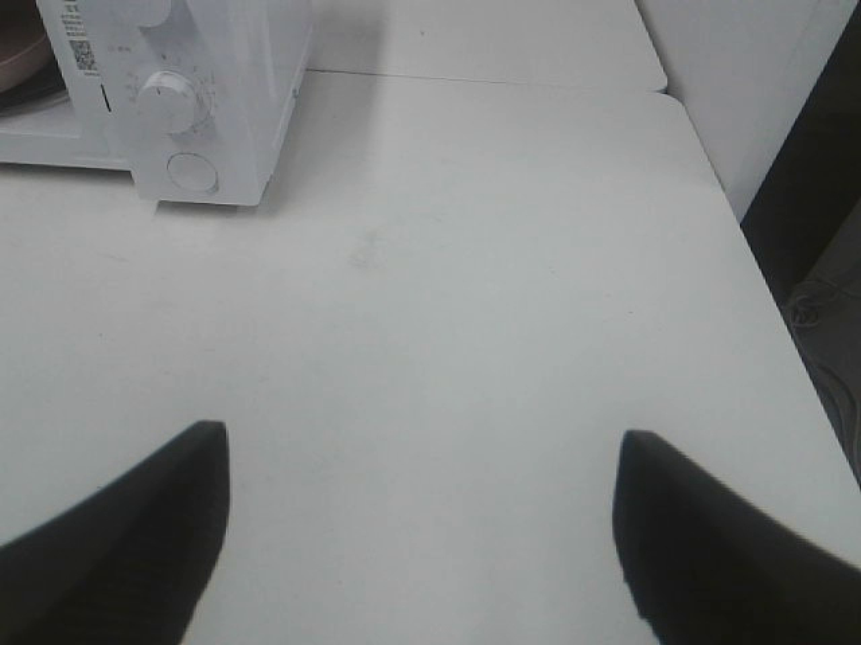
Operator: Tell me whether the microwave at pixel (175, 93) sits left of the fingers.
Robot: yes
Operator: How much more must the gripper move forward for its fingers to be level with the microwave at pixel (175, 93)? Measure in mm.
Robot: 357 mm.
